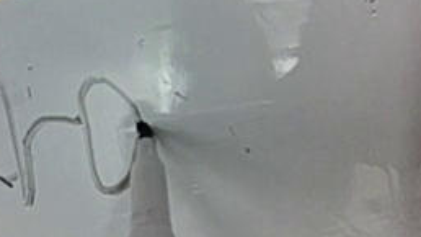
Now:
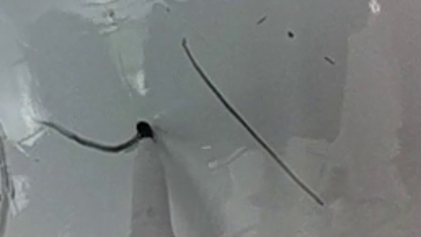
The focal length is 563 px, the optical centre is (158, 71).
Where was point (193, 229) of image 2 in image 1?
out of view
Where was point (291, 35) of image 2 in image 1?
out of view
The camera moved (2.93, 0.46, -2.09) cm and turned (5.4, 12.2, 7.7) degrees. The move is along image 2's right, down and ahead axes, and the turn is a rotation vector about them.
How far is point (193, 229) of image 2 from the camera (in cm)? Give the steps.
Match in image 1: out of view, so can't triangulate
Estimated depth: about 15.2 cm
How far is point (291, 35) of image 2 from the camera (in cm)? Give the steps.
Match in image 1: out of view, so can't triangulate
Estimated depth: about 13.0 cm
